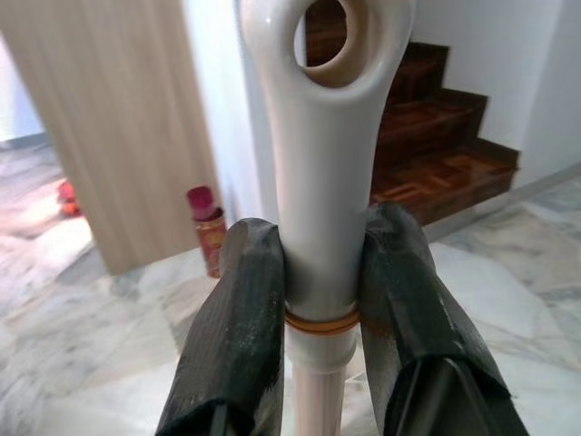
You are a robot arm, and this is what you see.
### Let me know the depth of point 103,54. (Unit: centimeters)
about 95.7 centimetres

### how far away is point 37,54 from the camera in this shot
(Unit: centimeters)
about 90.3 centimetres

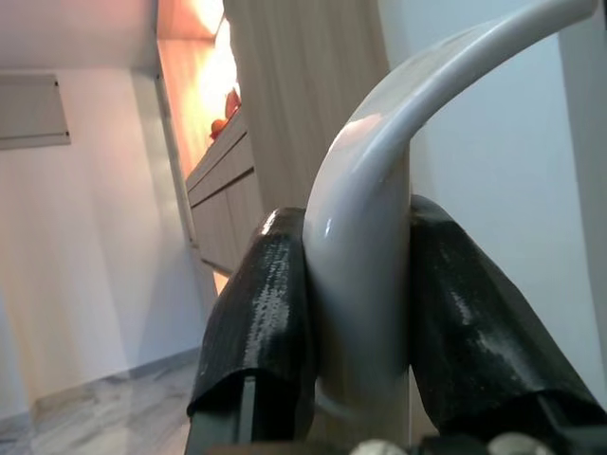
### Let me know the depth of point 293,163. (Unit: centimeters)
about 93.0 centimetres

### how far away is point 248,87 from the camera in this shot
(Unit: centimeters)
about 90.7 centimetres

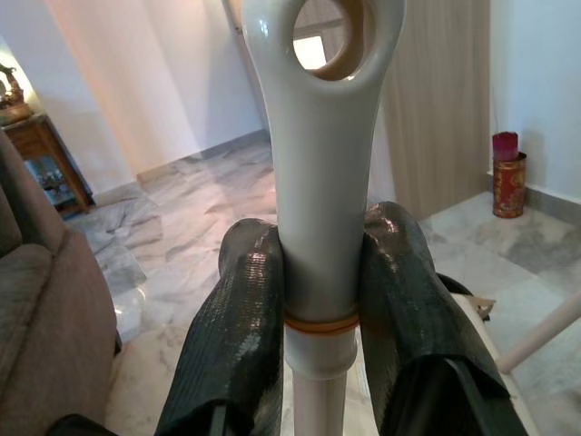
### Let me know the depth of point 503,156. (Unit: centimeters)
about 122.1 centimetres

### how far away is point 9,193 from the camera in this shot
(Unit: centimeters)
about 88.5 centimetres

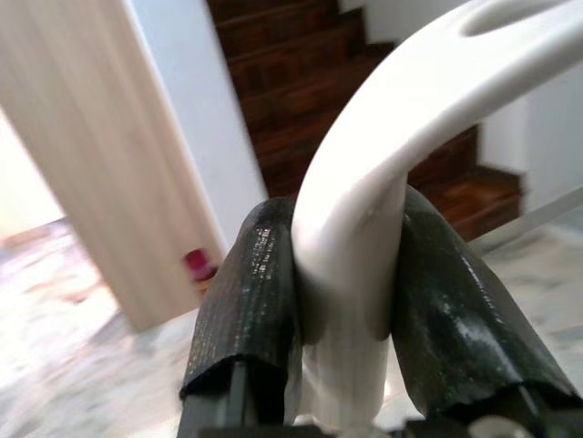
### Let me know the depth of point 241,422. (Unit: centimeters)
about 8.8 centimetres

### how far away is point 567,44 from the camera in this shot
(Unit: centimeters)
about 6.7 centimetres

